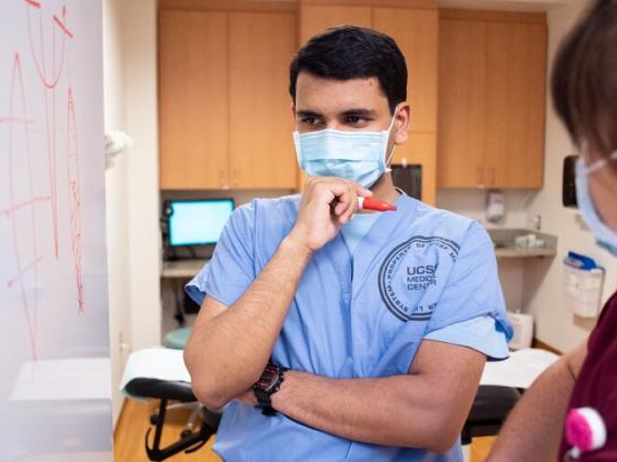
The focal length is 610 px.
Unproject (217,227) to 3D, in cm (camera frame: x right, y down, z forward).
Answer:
(-61, -3, 412)

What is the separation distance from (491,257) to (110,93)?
99.3 inches

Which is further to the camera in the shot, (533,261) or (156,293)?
(533,261)

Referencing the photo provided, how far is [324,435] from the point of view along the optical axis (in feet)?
3.30

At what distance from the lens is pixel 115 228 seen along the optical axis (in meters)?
3.17

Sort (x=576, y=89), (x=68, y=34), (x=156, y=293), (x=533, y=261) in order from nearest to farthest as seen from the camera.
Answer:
(x=576, y=89) → (x=68, y=34) → (x=156, y=293) → (x=533, y=261)

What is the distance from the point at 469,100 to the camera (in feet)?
14.5

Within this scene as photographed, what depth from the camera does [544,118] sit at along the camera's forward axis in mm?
4529

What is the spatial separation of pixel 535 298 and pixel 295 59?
161 inches

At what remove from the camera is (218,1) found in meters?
4.09

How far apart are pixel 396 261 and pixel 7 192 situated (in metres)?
0.64

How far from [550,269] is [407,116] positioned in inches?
146

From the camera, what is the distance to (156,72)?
12.7 ft

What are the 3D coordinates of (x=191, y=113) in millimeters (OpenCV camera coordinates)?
(-774, -777, 4054)

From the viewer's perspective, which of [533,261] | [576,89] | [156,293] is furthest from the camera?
[533,261]

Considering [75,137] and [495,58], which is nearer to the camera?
[75,137]

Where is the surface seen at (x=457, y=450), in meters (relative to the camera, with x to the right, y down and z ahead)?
(0.28, 0.41, 1.15)

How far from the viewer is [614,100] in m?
0.52

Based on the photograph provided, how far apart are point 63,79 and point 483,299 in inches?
30.3

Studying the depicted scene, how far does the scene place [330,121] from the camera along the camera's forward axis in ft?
3.72

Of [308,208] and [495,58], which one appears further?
[495,58]

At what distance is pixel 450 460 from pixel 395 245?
0.40 metres

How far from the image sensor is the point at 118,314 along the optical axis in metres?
3.33
